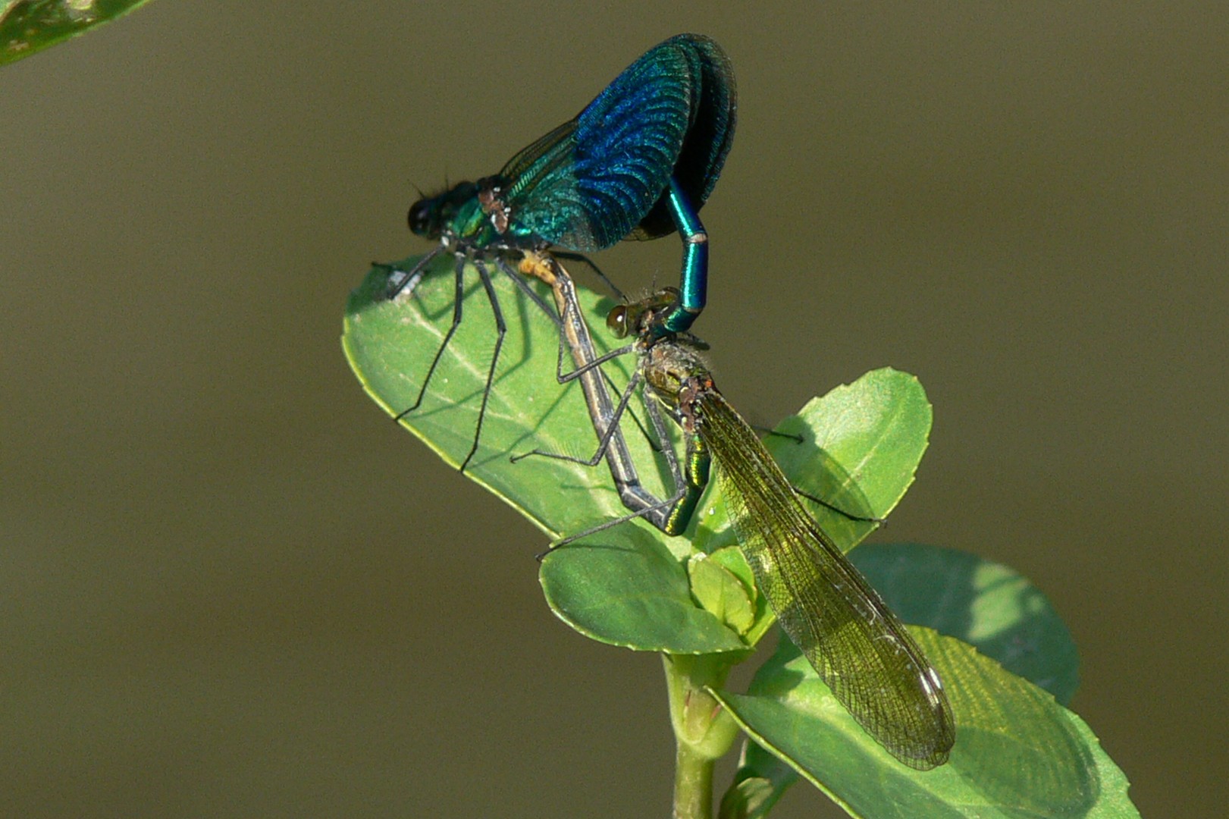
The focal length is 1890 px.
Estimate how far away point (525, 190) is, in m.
0.15
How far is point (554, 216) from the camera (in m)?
0.15
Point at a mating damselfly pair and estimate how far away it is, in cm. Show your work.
Location: (668, 379)
Edge pixels: (534, 142), (918, 767)
Span in pixels = √((918 - 534)² + (767 - 142)²) = 734 px
Actual span ≈ 5.2 cm
Depth = focal length × actual span / span in pixels = 1890 × 5.2 / 734 = 13.4 cm
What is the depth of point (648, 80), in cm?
13.6
